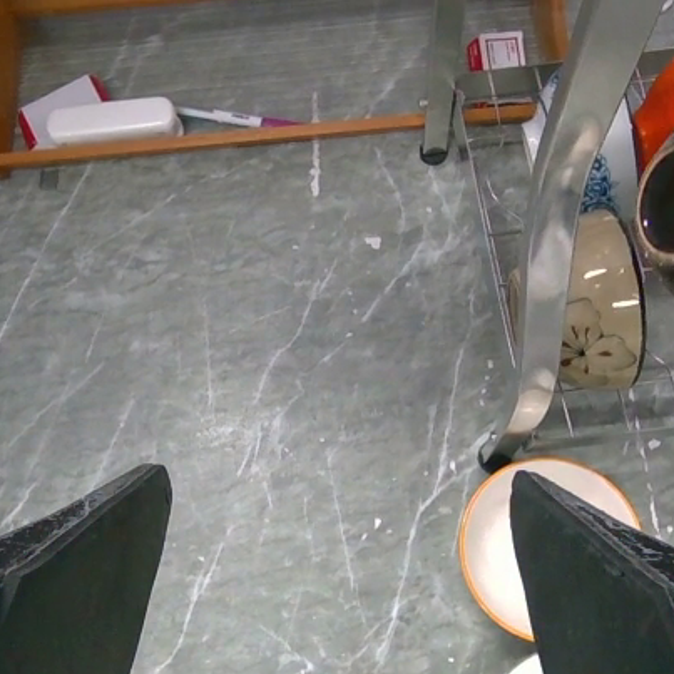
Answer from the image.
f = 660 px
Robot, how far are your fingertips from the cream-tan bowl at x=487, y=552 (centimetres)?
30.3 cm
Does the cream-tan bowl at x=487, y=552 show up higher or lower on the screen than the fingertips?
lower
